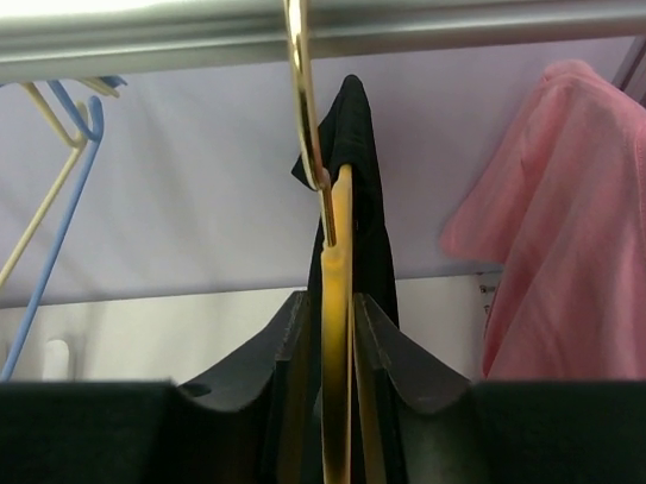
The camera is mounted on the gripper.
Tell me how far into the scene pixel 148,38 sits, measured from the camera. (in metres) Relative to the camera, pixel 148,38 sits at a depth of 0.069 m.
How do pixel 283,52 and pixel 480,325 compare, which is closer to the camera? When pixel 283,52 and pixel 480,325 are compared by distance to the camera, the closer is pixel 283,52.
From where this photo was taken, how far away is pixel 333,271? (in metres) From where the picture was taken, pixel 333,271 is about 0.135 m away.
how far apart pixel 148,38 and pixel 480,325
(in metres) The actual distance between pixel 148,38 and pixel 480,325 is close to 0.583 m.
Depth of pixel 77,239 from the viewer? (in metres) The distance from the camera to pixel 77,239 is 0.530 m.
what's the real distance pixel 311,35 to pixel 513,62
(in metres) As the crow flies, pixel 311,35 to pixel 513,62 is 0.334 m.
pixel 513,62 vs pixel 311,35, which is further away Of pixel 513,62 and pixel 311,35, the one farther from the camera is pixel 513,62.
